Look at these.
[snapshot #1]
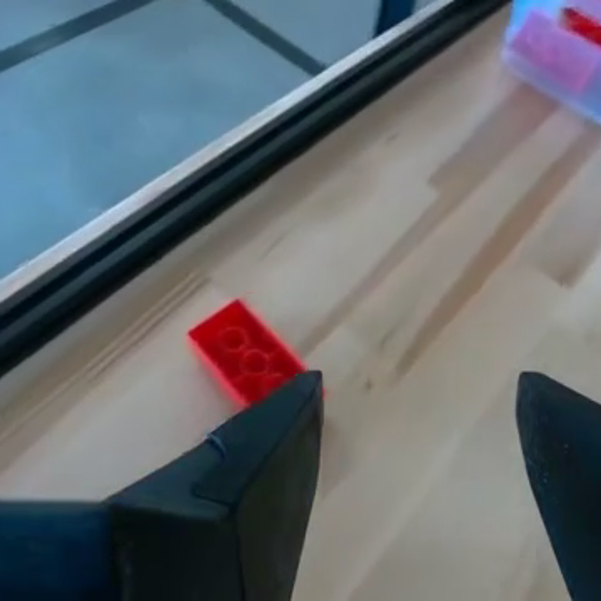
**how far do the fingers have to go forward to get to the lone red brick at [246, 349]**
~5.3 in.

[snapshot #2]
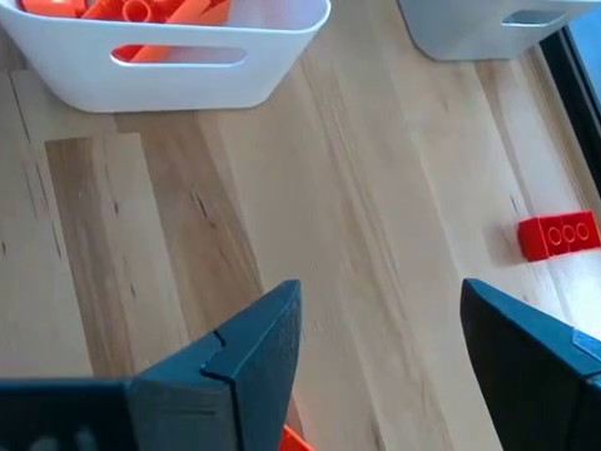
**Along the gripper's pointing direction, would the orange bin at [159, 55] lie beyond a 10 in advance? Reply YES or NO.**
NO.

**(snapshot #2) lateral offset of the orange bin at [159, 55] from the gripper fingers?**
Left by 3.8 in.

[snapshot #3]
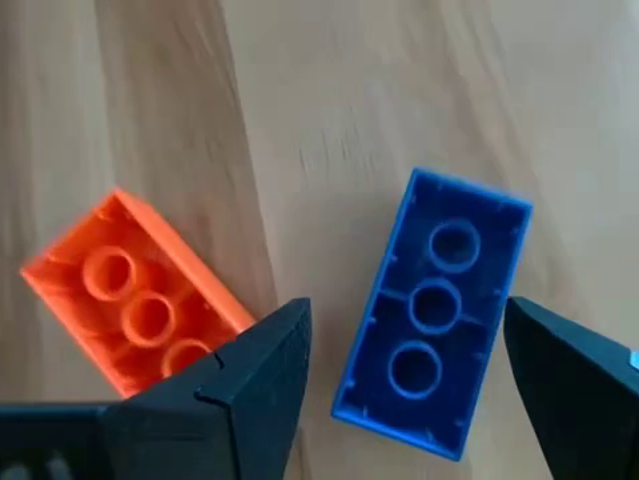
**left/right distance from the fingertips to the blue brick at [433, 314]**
Right by 0.2 in.

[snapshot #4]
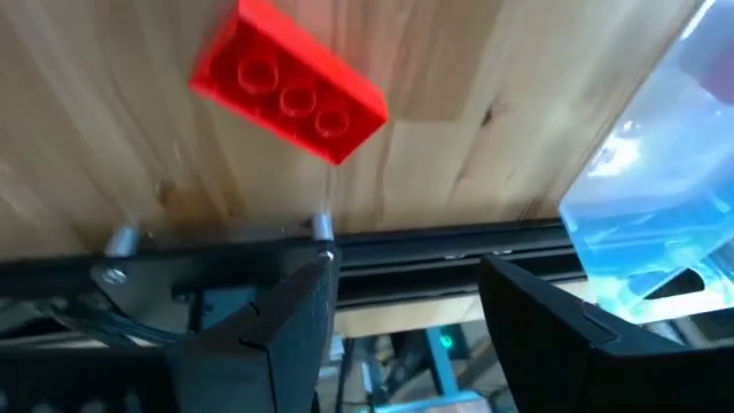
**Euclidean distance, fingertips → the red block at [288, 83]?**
~2.9 in.

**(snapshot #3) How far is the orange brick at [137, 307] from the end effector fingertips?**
~2.7 in.

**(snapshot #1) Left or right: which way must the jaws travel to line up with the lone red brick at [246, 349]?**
Left.

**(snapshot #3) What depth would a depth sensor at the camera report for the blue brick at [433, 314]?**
~4.3 in.

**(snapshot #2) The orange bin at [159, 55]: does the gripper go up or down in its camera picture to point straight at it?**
Up.

